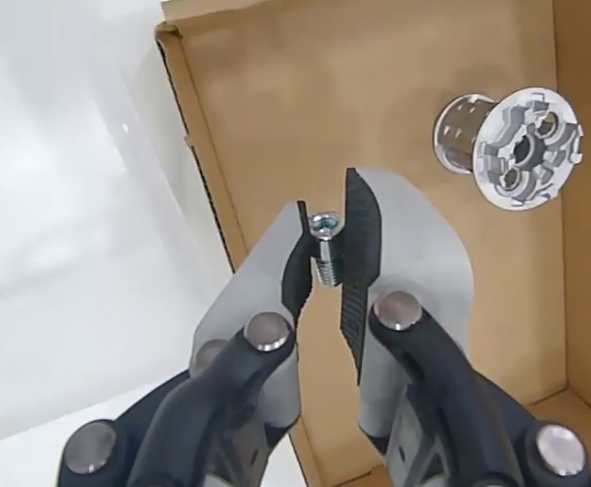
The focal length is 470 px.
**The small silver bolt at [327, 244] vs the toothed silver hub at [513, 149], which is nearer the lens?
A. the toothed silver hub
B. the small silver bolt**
B

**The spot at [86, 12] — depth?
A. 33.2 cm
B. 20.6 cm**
B

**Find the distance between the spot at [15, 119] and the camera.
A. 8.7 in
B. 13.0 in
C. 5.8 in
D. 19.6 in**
A

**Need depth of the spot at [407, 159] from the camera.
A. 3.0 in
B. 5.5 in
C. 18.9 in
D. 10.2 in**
D

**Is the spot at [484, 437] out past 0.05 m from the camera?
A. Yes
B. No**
A

